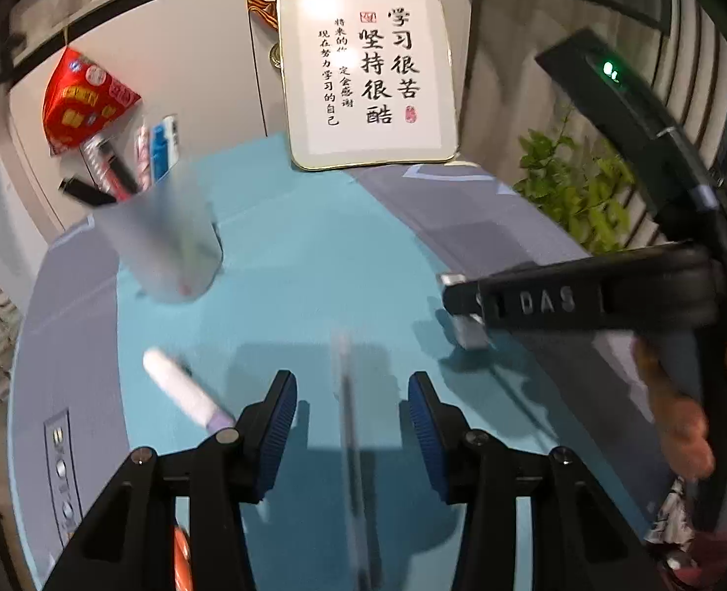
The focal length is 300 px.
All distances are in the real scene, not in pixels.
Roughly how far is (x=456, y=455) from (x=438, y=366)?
0.098 metres

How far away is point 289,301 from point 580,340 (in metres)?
0.208

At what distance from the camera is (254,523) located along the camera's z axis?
0.109 meters

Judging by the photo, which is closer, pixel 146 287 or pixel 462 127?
pixel 146 287

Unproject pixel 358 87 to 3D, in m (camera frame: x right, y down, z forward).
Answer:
(-0.004, -0.222, 0.269)

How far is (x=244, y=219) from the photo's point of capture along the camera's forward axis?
25.4cm

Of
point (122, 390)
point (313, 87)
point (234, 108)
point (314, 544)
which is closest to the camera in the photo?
point (314, 544)

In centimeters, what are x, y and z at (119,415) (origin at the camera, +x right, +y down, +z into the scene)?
(-15.7, 7.7, 13.6)

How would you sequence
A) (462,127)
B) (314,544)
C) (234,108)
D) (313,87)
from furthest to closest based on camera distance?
(462,127)
(234,108)
(313,87)
(314,544)

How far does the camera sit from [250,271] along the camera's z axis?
0.213m

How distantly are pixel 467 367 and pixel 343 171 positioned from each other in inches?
9.30

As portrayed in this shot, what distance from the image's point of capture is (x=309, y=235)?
0.238 m

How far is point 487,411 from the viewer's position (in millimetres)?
148

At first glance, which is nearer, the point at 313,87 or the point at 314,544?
the point at 314,544

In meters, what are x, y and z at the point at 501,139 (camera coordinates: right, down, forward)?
(0.399, -0.452, 0.725)

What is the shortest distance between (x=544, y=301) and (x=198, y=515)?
0.103m

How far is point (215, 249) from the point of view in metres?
0.209

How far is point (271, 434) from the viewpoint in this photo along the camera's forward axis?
0.079m

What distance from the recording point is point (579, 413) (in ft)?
0.465

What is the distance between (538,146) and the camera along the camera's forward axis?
0.406 m

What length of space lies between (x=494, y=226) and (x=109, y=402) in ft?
1.111

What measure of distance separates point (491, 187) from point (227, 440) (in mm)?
328

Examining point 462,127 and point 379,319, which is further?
point 462,127
